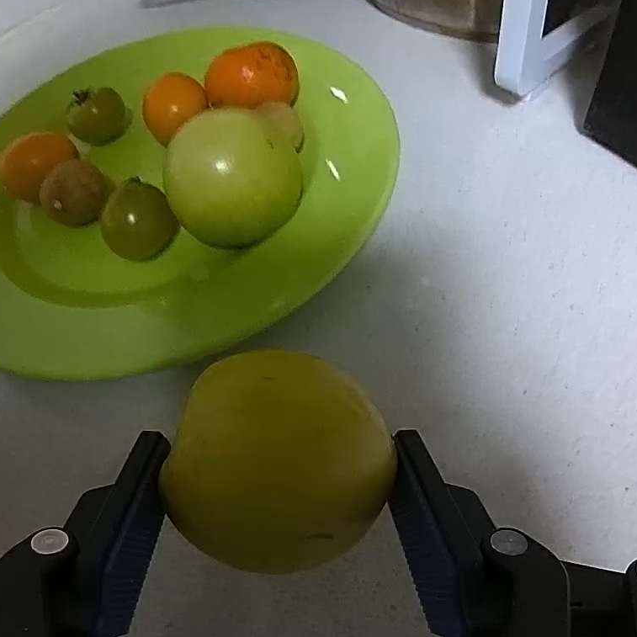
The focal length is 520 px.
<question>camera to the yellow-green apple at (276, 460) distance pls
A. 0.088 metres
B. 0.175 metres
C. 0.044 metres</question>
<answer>A.</answer>
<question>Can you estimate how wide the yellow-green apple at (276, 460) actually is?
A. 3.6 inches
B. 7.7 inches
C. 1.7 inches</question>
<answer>C.</answer>
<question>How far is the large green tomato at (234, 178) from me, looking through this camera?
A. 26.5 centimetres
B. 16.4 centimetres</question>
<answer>B.</answer>
